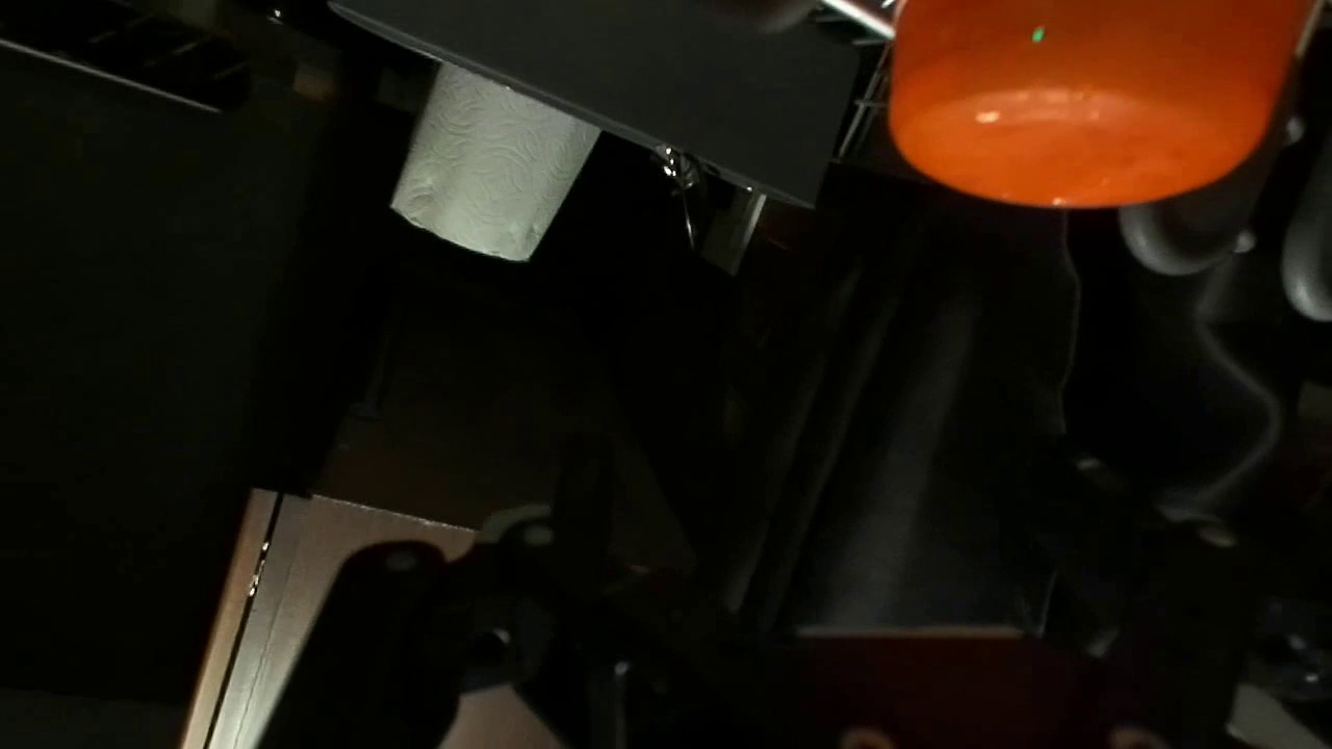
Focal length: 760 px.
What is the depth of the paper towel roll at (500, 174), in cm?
60.0
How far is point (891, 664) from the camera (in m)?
0.090
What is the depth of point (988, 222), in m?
0.332
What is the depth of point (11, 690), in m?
1.589
